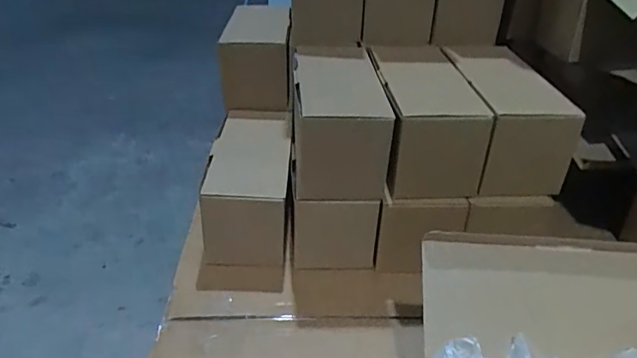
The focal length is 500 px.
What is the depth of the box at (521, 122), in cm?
58.2
